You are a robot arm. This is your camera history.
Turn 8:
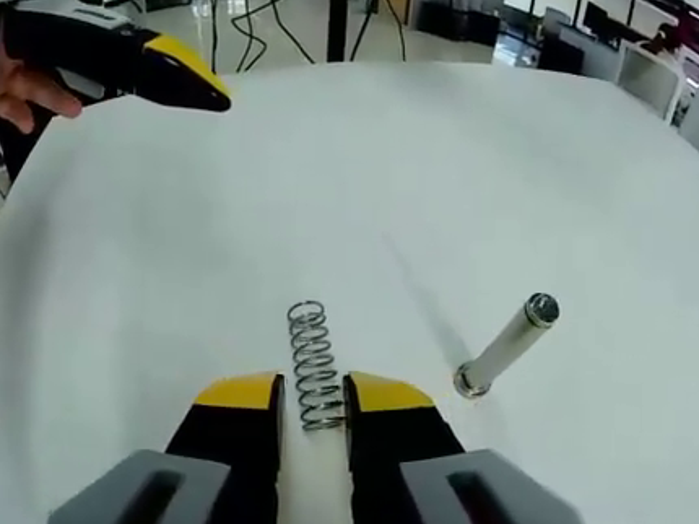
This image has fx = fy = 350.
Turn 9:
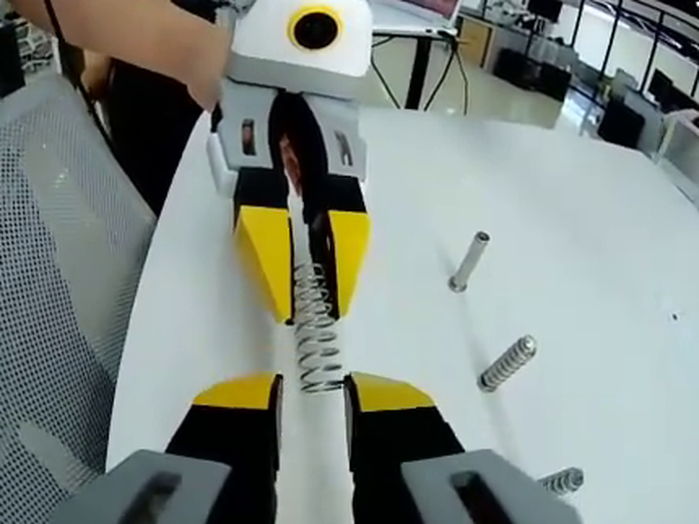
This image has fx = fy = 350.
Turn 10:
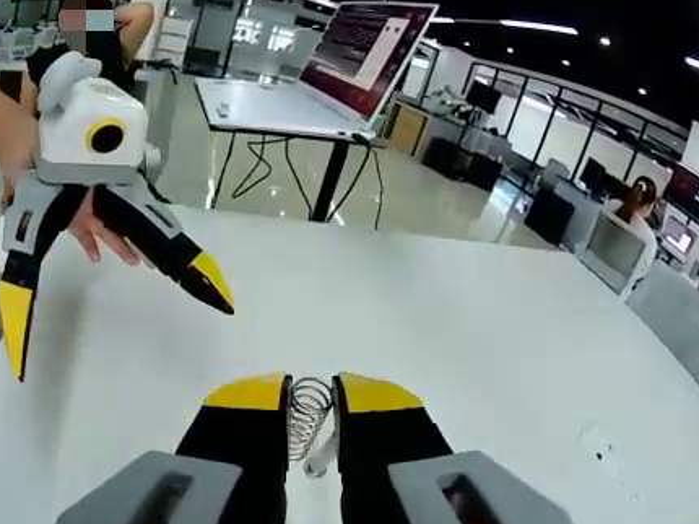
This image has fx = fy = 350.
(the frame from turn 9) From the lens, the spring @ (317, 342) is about 12 cm away.
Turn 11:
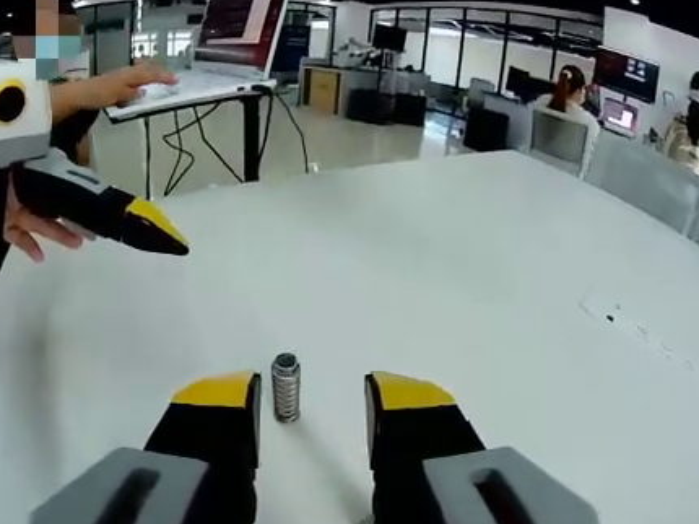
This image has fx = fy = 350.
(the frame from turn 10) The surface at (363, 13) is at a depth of 59 cm.
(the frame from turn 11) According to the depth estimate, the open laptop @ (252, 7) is 48 cm from the camera.
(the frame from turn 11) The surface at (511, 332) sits 31 cm from the camera.
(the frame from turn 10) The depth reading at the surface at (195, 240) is 43 cm.
